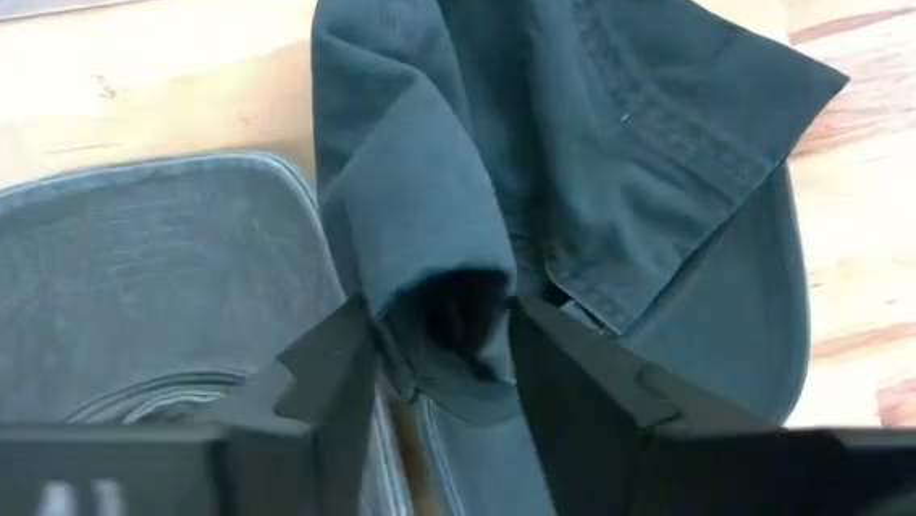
Q: Swinging the camera to the right, is the lighter grey cap at x=94, y=290 lost from view earlier or later than the middle of the current shot?
A) later
B) earlier
A: B
Q: Seen from the wrist camera, if the gripper carried a box over to the dark blue cap at x=595, y=144, which way would the gripper move, left or right?
A) right
B) left
A: A
Q: Which way, left or right in the image, would the dark blue cap at x=595, y=144 be shoved if the lighter grey cap at x=94, y=290 were pushed straight into it?
A) left
B) right
A: B
